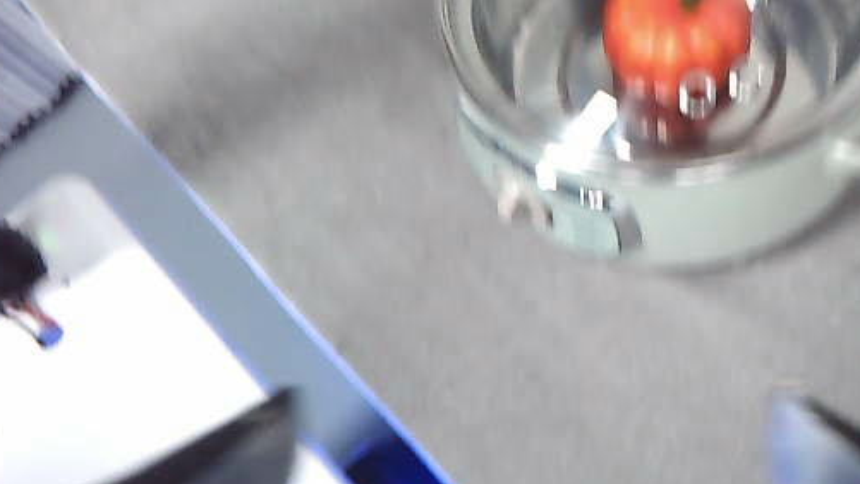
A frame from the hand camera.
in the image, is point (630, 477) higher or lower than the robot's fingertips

lower

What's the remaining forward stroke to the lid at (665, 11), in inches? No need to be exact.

13 inches

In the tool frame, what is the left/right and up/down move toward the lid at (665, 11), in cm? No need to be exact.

right: 7 centimetres / up: 4 centimetres

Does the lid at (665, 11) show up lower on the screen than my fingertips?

no

